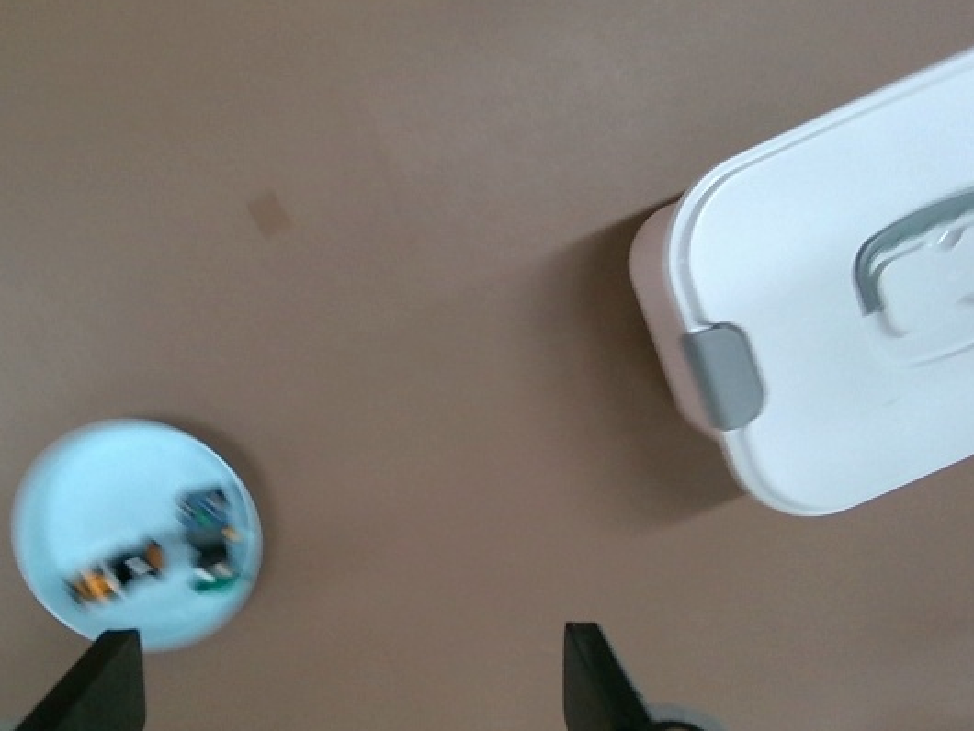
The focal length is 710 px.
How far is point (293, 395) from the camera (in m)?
0.564
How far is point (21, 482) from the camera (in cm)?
55.7
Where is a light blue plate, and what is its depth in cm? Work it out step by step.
Pixel: (100, 491)
Opposite edges: (15, 509), (260, 557)
Size in the image = sqrt((260 - 15)^2 + (557 - 509)^2) = 250 px
Real size: about 19.2 cm
Depth = focal length * real size / size in the image = 710 * 19.2 / 250 = 54.5 cm
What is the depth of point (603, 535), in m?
0.597
